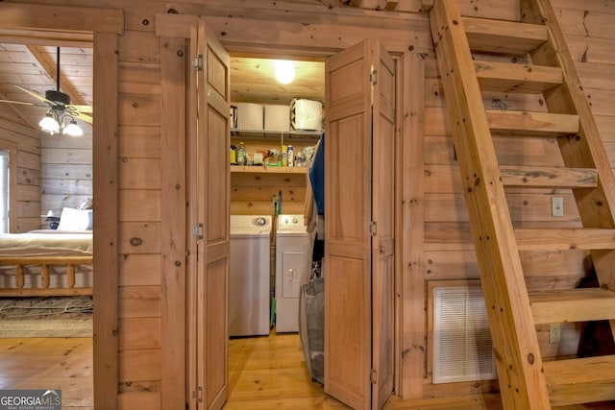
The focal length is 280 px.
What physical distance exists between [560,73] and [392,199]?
95cm

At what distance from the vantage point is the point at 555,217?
1715 millimetres

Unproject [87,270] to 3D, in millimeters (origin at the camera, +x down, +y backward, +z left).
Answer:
(714, -3104, 2401)

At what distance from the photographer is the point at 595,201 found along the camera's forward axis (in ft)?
3.81

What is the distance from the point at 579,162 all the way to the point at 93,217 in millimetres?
2319

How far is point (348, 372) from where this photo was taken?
153 centimetres

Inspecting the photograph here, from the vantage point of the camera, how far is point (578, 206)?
4.03 ft

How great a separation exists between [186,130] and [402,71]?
1.24 m

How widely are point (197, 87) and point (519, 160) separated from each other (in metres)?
1.83

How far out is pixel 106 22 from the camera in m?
1.46

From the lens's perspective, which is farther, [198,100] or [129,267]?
[129,267]

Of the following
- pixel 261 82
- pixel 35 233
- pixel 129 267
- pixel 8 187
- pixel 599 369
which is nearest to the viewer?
pixel 599 369

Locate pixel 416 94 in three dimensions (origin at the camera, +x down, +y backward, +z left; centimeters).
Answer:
(-63, -162, -62)

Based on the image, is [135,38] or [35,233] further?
[35,233]

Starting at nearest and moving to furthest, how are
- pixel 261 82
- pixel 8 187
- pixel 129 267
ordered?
1. pixel 129 267
2. pixel 261 82
3. pixel 8 187

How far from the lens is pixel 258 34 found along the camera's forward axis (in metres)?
1.55

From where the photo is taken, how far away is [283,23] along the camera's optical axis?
1.56 meters

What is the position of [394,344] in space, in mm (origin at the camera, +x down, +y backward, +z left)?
(794, -1617, -495)

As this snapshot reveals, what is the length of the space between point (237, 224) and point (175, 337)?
1.36 m

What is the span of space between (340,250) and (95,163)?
4.45 feet

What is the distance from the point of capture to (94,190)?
4.80 feet

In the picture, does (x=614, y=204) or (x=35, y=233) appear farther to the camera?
(x=35, y=233)

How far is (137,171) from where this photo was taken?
151 cm
